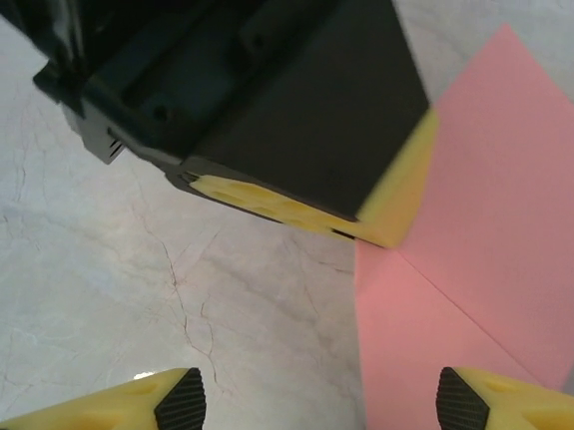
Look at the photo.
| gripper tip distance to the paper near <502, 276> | 4.3 in. |
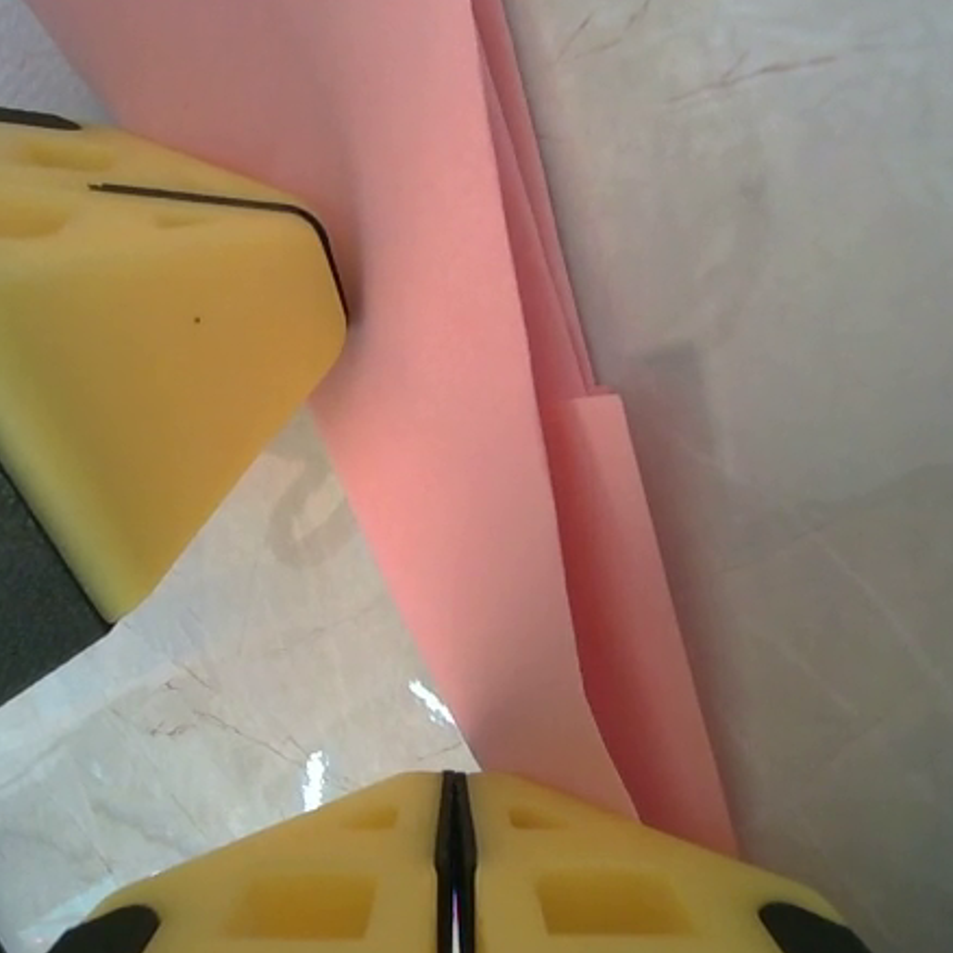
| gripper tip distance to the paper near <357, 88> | 3.0 in. |
